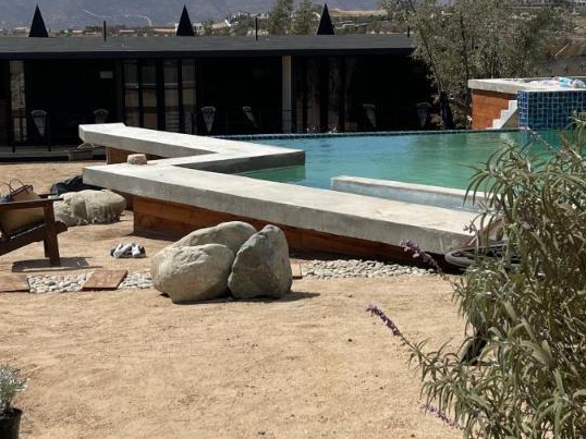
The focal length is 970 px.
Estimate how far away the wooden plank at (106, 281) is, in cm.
748.0
